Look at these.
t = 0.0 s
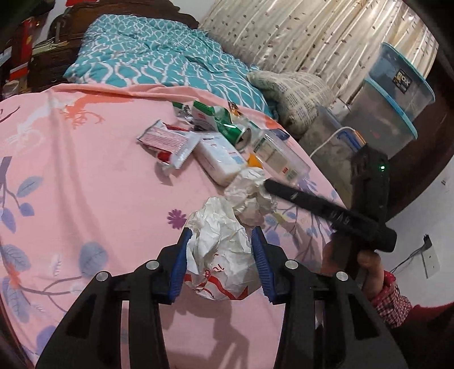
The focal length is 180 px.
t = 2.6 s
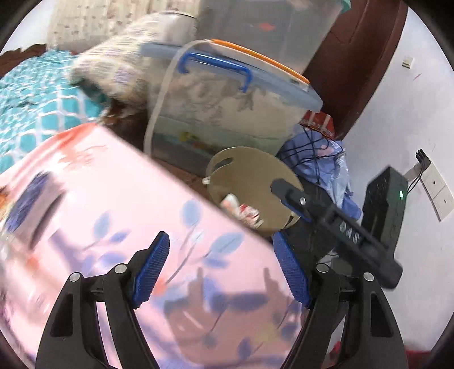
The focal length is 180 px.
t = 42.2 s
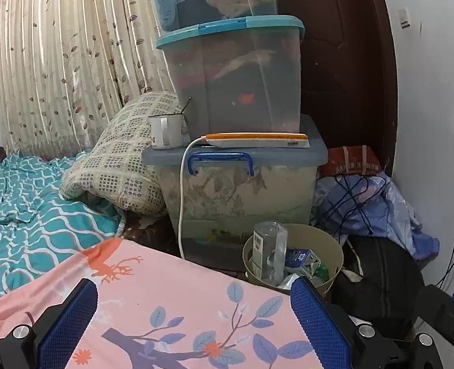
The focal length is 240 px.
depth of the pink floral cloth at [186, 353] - 26.7 centimeters
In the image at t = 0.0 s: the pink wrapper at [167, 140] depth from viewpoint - 23.6 centimeters
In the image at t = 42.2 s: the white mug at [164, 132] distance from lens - 55.2 centimeters
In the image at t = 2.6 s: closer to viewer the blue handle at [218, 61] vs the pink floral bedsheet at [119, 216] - the pink floral bedsheet
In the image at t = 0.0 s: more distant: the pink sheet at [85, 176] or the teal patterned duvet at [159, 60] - the teal patterned duvet
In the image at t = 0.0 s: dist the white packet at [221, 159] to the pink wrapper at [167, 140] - 8.4 centimeters
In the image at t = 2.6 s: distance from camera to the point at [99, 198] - 22.1 centimeters
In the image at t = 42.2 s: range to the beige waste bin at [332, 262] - 47.9 centimeters
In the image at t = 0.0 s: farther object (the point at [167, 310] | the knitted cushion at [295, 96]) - the knitted cushion at [295, 96]
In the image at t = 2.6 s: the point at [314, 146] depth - 60.2 centimeters
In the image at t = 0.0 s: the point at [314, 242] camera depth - 29.7 centimeters
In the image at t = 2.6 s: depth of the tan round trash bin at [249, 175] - 44.9 centimeters
